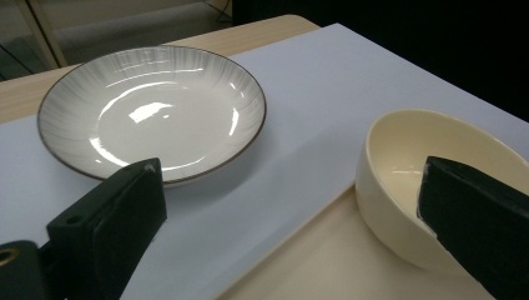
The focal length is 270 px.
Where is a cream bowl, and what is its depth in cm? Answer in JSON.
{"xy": [406, 181], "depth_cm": 24.4}
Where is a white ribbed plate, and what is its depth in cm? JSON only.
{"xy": [156, 115], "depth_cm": 25.3}
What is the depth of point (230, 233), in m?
0.19
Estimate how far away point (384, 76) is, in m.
0.37
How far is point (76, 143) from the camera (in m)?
0.21
